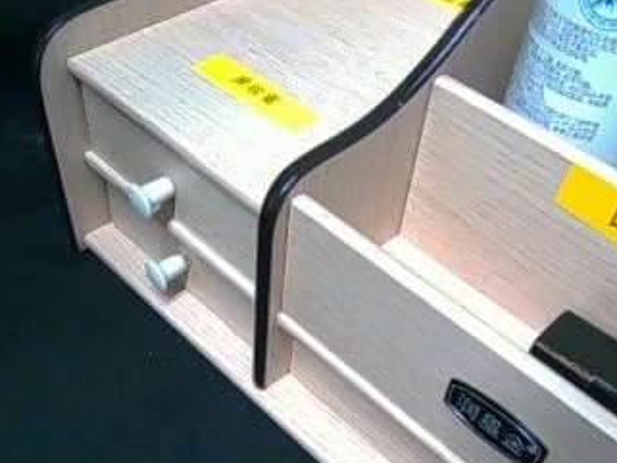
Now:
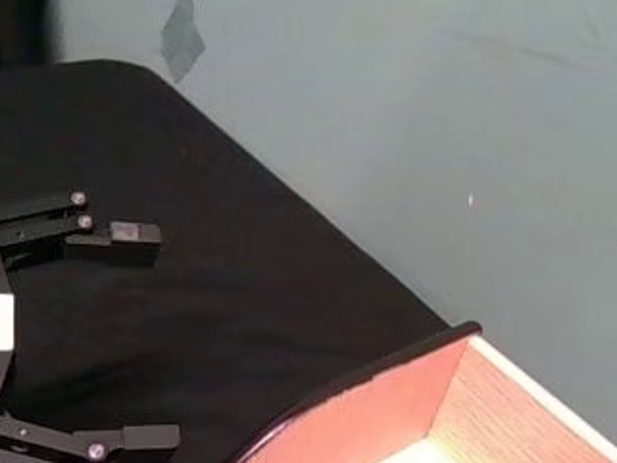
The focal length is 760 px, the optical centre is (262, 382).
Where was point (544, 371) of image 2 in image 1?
out of view
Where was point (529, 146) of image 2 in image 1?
out of view
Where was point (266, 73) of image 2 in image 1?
out of view
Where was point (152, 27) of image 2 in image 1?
out of view
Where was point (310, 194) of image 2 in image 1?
out of view
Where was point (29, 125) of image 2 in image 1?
out of view
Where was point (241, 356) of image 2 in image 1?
out of view
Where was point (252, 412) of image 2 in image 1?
hidden
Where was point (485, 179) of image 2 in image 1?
out of view
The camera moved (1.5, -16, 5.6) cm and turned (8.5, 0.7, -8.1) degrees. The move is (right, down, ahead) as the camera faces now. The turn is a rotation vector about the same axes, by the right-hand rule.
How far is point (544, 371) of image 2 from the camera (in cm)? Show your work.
In image 1: out of view, so can't triangulate
Depth ≈ 45.4 cm
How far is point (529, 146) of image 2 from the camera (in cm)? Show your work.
In image 1: out of view, so can't triangulate
Depth ≈ 41.0 cm
